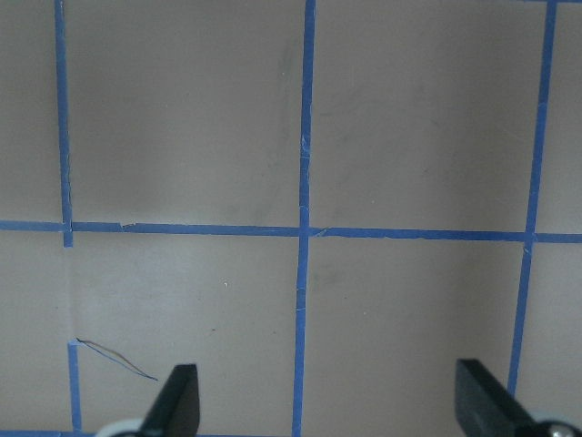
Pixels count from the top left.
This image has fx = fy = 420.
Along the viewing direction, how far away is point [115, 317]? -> about 456 mm
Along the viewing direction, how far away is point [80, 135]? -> about 427 mm
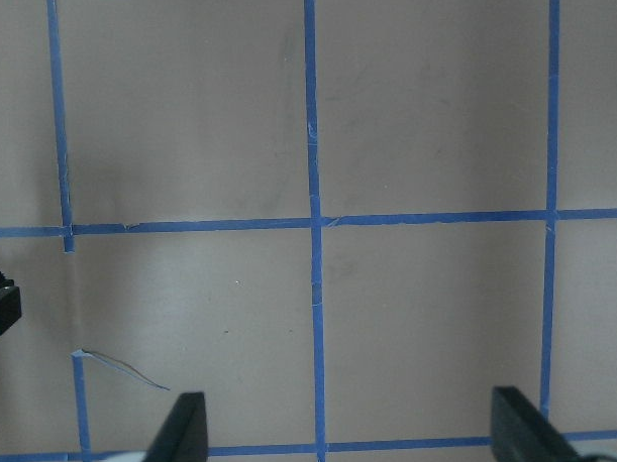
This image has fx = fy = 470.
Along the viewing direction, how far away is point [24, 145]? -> about 458 mm
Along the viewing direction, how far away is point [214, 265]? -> about 474 mm
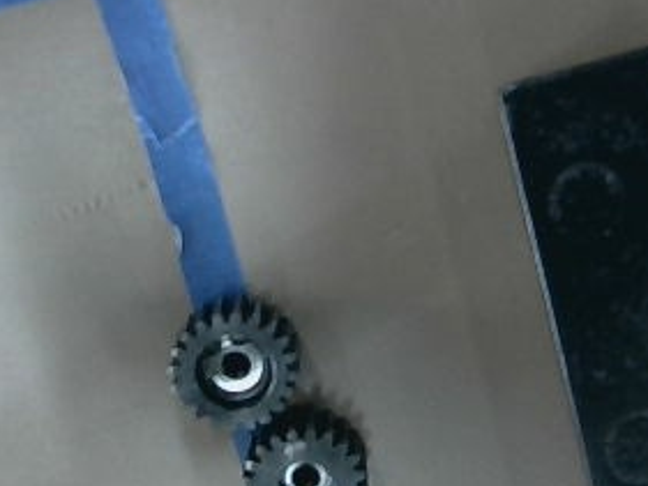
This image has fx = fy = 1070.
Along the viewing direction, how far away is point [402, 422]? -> about 194 mm
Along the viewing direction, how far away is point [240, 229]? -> about 186 mm
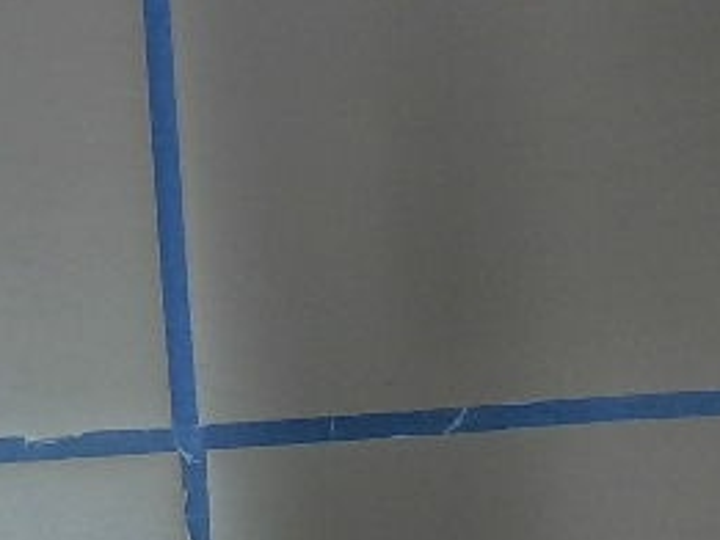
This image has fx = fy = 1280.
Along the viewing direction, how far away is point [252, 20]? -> about 491 mm
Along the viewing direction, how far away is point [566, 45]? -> about 504 mm
